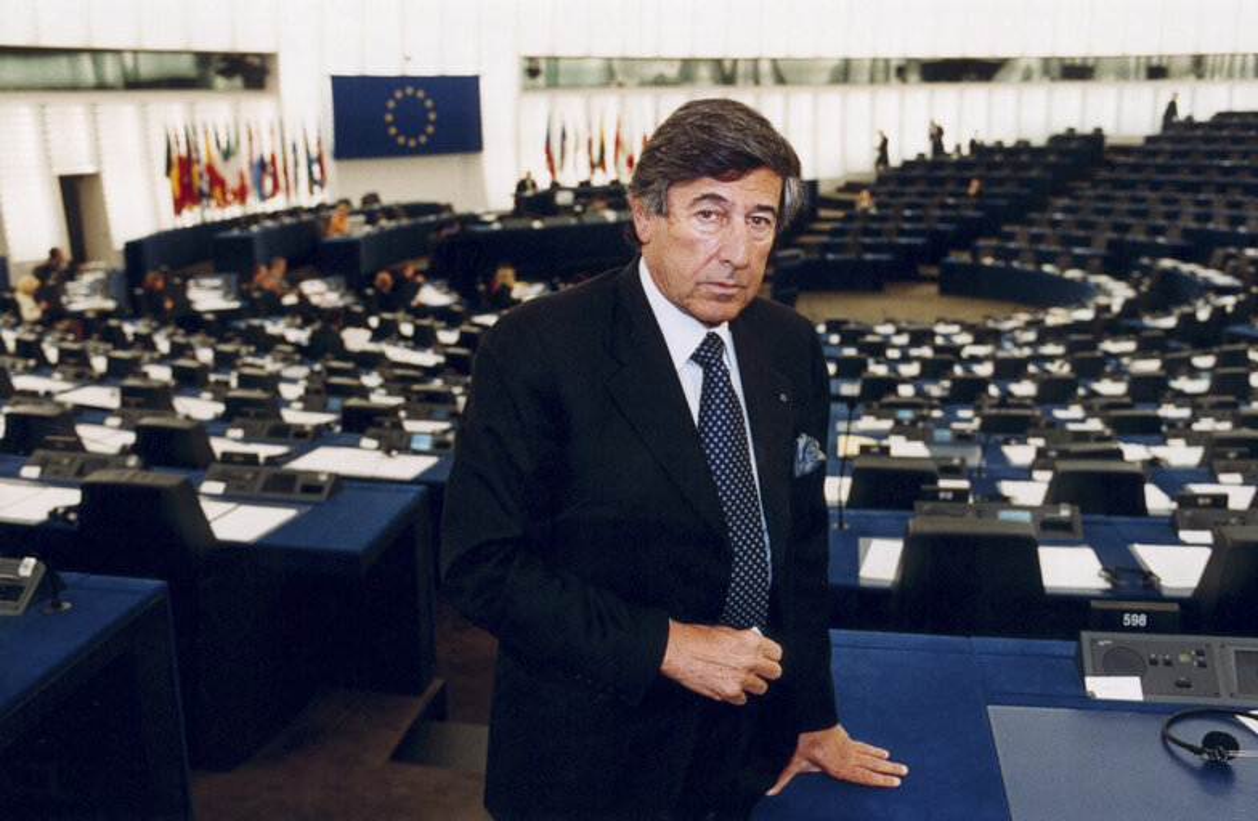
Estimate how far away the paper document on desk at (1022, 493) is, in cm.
467.2
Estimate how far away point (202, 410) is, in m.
6.08
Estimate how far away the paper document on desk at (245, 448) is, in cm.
466.4
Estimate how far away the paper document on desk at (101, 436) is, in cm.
503.9
